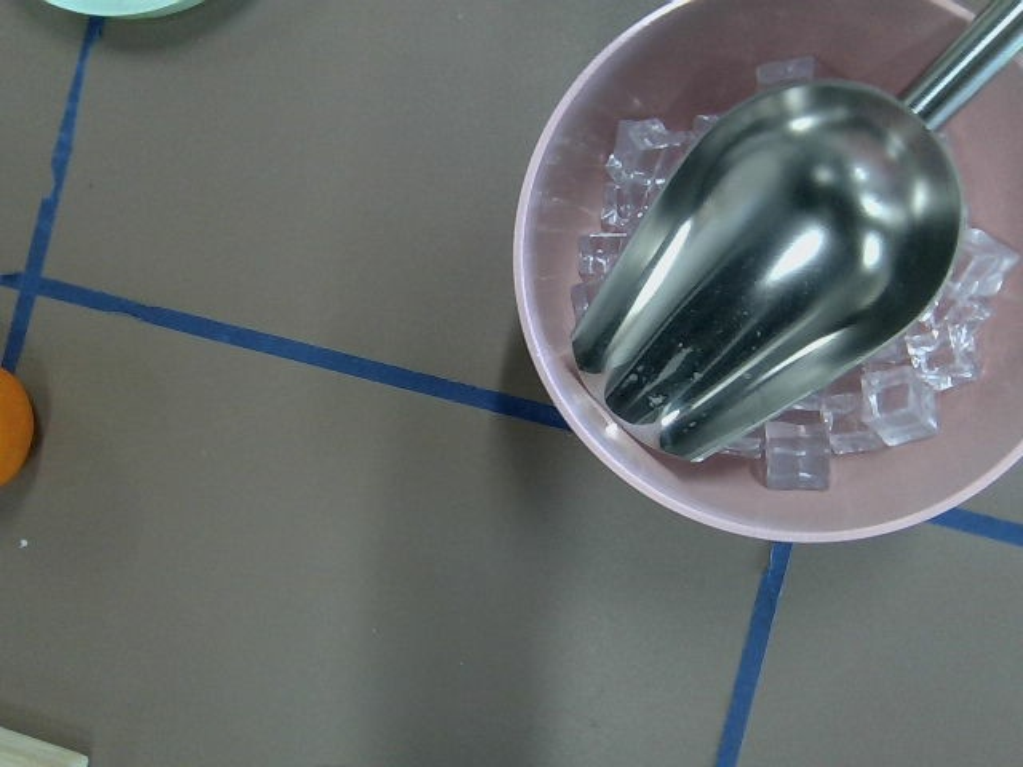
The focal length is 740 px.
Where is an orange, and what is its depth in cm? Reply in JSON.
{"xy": [16, 408], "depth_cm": 36.5}
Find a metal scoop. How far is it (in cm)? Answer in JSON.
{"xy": [796, 240], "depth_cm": 26.2}
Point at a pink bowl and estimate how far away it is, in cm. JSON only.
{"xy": [683, 64], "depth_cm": 29.9}
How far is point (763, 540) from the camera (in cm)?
35.0
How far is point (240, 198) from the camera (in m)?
0.38
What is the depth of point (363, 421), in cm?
36.9
